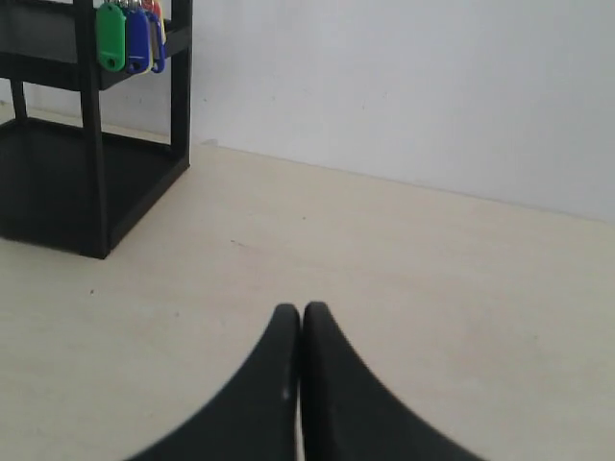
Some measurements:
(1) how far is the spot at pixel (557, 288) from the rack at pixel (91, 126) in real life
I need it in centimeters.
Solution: 48.7
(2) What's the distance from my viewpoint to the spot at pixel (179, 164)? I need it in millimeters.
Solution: 610
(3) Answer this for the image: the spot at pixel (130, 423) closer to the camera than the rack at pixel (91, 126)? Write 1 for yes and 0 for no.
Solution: 1
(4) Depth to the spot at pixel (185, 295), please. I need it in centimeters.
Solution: 42.2
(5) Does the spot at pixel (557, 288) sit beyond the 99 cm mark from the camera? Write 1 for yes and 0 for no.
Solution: 0
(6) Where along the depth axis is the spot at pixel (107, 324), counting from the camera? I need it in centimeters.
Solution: 38.0
